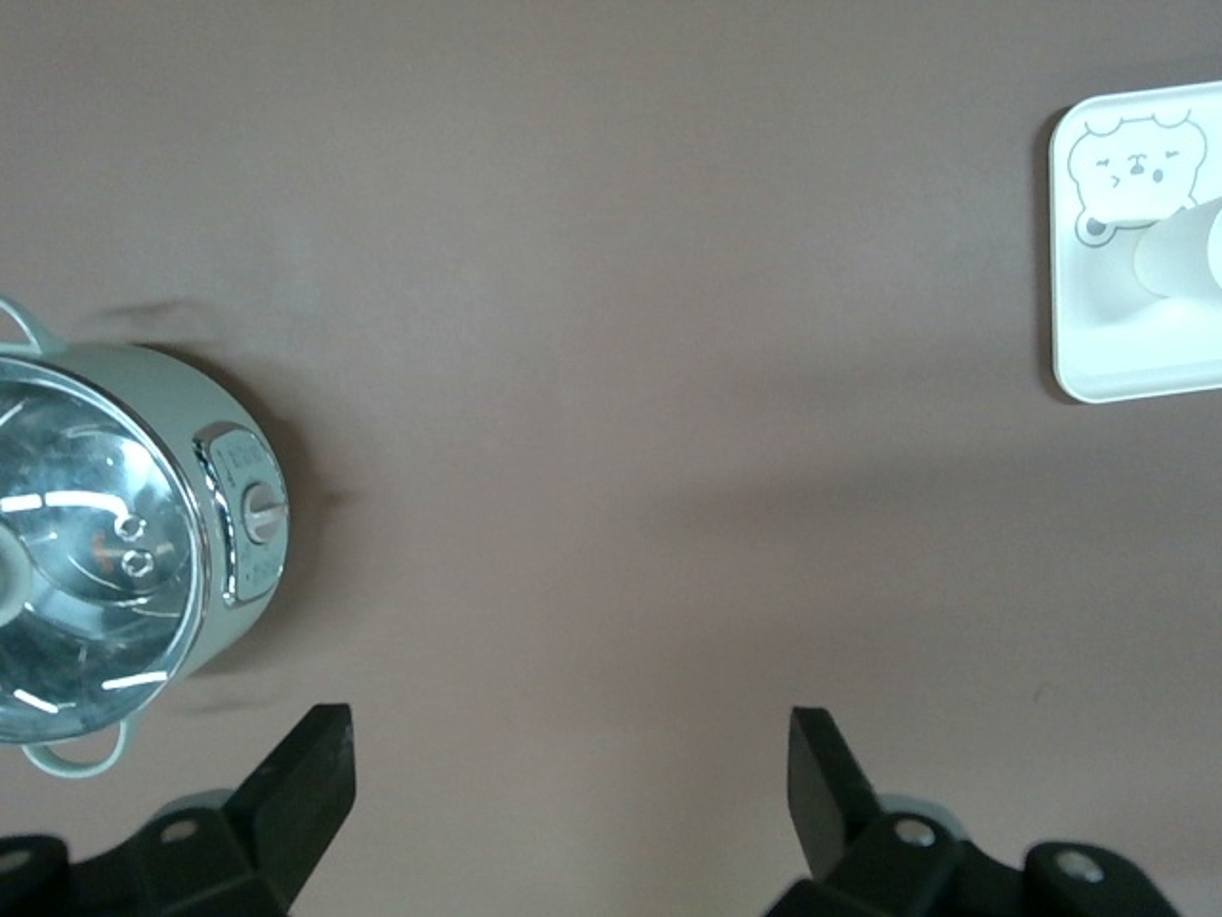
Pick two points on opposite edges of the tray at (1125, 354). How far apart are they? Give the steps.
Actual span ≈ 22.2 cm
Opposite edges: (1135, 92), (1135, 398)
Span in pixels = 398 - 92 = 306 px
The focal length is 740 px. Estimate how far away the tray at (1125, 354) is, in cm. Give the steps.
Depth = focal length × actual span / span in pixels = 740 × 22.2 / 306 = 53.7 cm
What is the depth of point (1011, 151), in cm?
54.1
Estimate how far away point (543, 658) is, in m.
0.598
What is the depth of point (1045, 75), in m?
0.533
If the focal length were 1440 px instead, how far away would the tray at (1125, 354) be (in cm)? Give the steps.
Depth = focal length × actual span / span in pixels = 1440 × 22.2 / 306 = 104.5 cm
